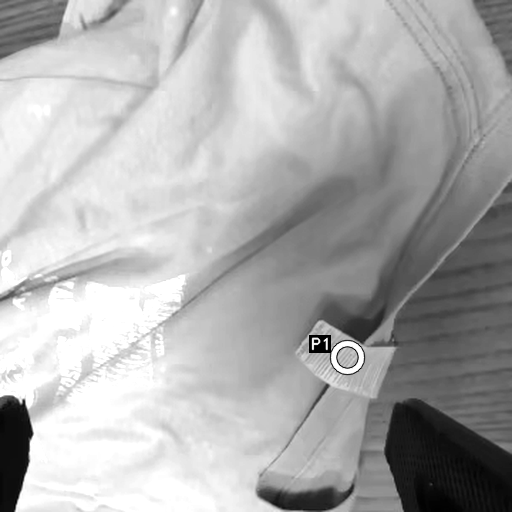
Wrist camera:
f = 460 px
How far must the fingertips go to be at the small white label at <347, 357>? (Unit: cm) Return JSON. {"result_cm": 13.9}
